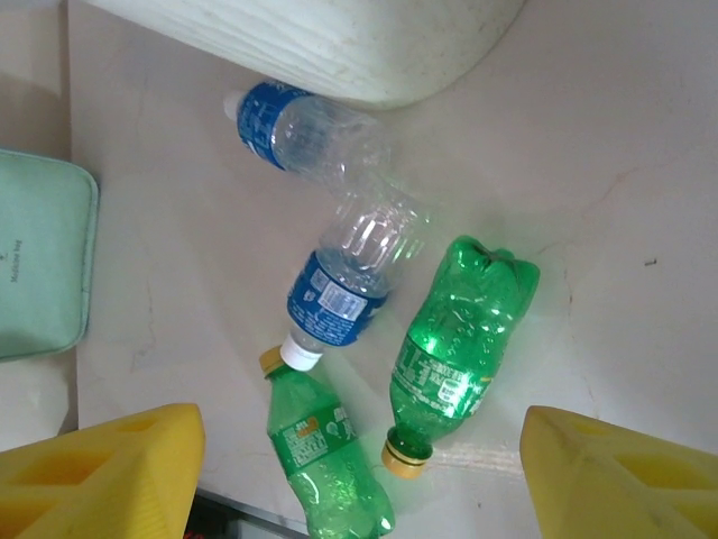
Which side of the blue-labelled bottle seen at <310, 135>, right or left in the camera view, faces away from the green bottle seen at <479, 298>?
left
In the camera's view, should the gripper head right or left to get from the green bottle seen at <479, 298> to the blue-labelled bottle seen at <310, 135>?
left
